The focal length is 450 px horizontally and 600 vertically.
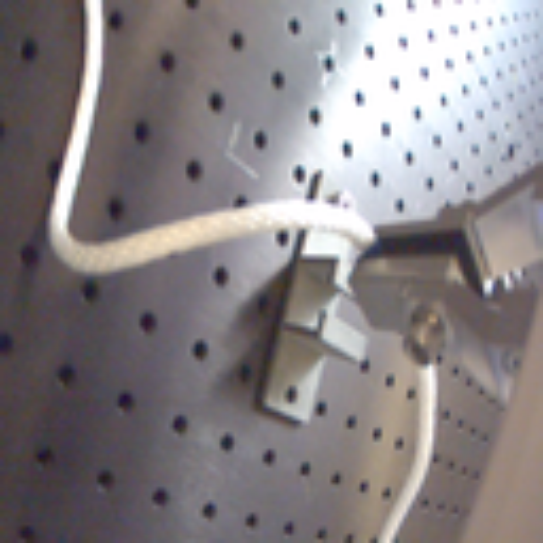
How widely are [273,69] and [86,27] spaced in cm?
8.7

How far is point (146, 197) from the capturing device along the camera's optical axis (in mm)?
163

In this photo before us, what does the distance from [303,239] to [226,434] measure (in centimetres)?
7.5

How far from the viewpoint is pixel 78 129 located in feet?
0.462

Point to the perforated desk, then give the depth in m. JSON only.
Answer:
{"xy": [129, 426], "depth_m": 0.161}

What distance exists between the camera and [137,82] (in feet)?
0.519

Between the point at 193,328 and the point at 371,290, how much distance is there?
0.268 ft

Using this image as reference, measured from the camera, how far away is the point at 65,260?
125mm

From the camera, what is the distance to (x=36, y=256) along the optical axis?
0.479 ft

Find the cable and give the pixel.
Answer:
(193, 235)

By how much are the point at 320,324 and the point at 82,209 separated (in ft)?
0.324

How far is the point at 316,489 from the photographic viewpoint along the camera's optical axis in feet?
0.722

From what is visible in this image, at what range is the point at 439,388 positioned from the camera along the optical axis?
0.944 ft

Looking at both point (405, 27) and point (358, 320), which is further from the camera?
point (405, 27)

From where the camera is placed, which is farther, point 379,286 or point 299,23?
point 299,23

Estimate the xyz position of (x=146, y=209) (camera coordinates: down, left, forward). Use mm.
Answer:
(-18, 49, 163)

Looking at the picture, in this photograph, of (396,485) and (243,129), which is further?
(396,485)

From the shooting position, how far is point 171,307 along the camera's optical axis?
0.560ft

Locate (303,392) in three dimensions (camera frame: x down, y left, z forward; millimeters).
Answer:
(42, -13, 208)

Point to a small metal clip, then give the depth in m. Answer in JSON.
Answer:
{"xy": [307, 320], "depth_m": 0.204}
